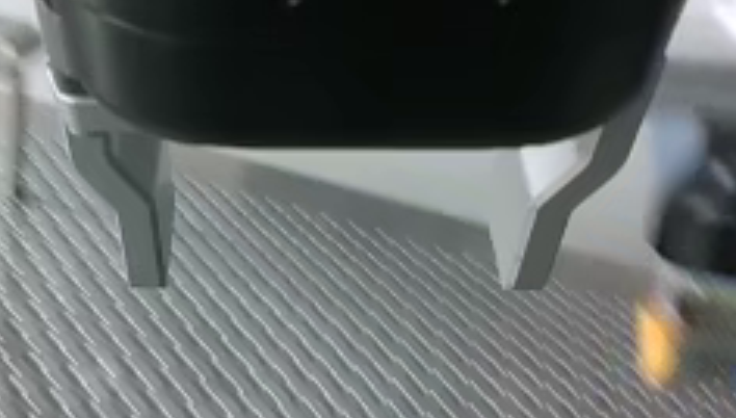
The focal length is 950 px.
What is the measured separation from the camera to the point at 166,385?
0.450m

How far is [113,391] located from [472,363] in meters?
0.204

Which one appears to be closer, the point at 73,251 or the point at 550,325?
the point at 73,251

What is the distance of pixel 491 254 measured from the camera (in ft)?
2.190

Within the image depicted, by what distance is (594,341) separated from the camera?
0.592 metres

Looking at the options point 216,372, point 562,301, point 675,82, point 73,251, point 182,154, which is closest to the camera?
point 675,82

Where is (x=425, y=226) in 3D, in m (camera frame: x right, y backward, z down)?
(0.041, -0.682, 0.012)

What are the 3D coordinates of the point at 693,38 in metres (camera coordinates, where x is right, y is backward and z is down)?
(0.096, -0.294, -0.050)

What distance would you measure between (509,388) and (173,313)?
18.7 cm

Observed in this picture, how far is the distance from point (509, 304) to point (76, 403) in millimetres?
290

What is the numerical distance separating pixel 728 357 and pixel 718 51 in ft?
0.478

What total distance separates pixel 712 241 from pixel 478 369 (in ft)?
0.627

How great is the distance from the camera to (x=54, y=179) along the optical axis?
0.612 m

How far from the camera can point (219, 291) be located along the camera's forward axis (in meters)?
0.536

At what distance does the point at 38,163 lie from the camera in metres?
0.624

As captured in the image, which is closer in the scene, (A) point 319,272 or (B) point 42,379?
(B) point 42,379

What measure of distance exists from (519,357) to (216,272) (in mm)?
181

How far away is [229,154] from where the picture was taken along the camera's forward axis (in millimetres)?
713

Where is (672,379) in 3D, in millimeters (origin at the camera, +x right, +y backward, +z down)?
(122, -399, 69)

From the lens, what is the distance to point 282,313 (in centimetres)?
53.2

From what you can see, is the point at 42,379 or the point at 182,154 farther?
the point at 182,154

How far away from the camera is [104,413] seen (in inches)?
16.60

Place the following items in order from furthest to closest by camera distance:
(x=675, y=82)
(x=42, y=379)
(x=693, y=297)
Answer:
(x=42, y=379) > (x=693, y=297) > (x=675, y=82)
